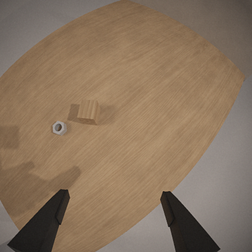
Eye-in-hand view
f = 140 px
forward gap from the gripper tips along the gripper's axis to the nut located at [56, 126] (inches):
7
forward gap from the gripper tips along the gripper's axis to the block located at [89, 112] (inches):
6
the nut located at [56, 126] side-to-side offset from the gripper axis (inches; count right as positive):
-5
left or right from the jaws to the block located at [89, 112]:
left
